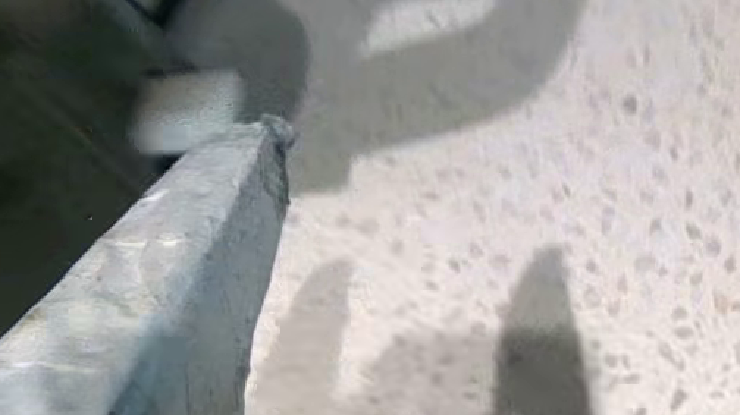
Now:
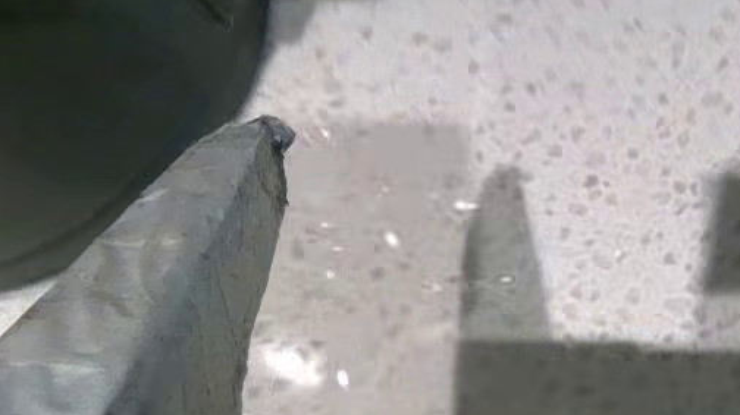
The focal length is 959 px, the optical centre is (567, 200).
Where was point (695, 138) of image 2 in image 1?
[626, 307]
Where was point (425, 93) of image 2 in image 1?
[347, 276]
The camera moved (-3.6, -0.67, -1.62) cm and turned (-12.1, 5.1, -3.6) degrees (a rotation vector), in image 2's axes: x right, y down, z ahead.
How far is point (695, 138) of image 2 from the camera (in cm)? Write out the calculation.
Same point in image 1: (626, 307)
Lens distortion: small
Without the rotation = (626, 307) rotated by (12.1, -5.1, 3.6) degrees = (540, 105)
Shift in x = 540 - 695 = -155 px
Pixels from centre = 540 - 567 = -27 px
Depth = (focal length * move right - pixels from centre * move ahead) / shift = (959 * (-3.6) - (-27) * (-1.62)) / (-155) = (-3452.4 - 43.74) / (-155) = -3496.14 / (-155) = 22.6 cm
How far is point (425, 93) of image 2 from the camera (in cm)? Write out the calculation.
Same point in image 1: (347, 276)
Lens distortion: small
Without the rotation = (347, 276) rotated by (12.1, -5.1, 3.6) degrees = (255, 55)
Shift in x = 255 - 425 = -170 px
Pixels from centre = 255 - 567 = -312 px
Depth = (focal length * move right - pixels from centre * move ahead) / shift = (959 * (-3.6) - (-312) * (-1.62)) / (-170) = (-3452.4 - 505.44) / (-170) = -3957.84 / (-170) = 23.3 cm
